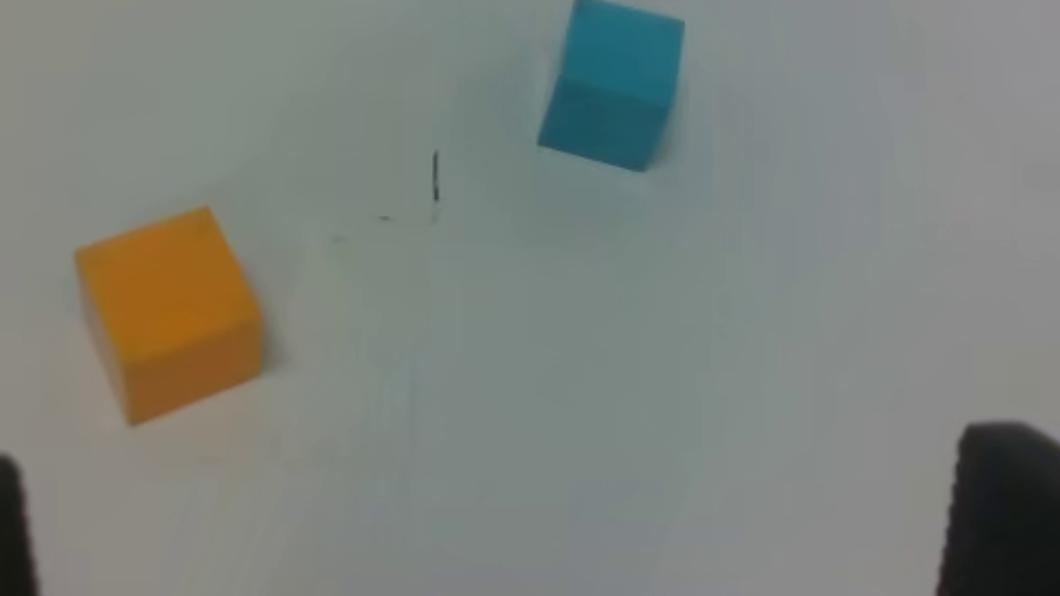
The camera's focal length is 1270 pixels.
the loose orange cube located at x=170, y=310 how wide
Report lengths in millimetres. About 43 mm, judging by the image.
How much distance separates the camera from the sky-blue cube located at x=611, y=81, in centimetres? About 43.4 cm from the camera.
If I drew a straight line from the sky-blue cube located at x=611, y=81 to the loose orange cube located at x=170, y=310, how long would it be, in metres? The distance is about 0.170 m.
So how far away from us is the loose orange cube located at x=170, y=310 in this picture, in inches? About 14.1 in.
